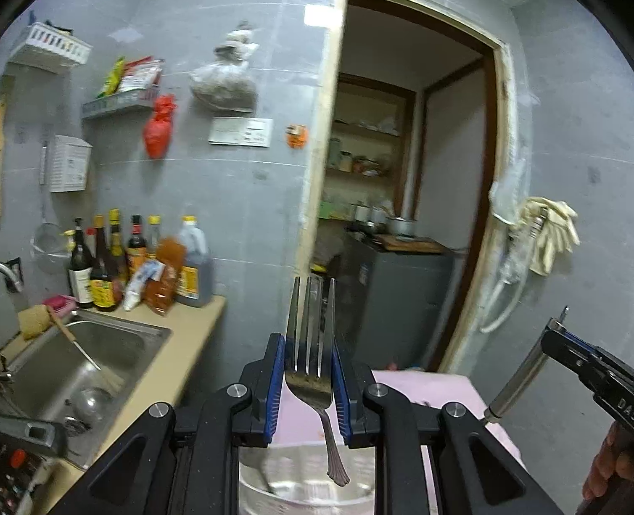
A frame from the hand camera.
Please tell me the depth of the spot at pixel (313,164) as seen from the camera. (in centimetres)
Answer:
70.3 cm
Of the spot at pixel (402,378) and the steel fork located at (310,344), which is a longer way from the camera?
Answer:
The spot at pixel (402,378)
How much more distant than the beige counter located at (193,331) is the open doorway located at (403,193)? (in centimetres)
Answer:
137.1 cm
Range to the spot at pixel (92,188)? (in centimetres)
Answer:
59.1 cm
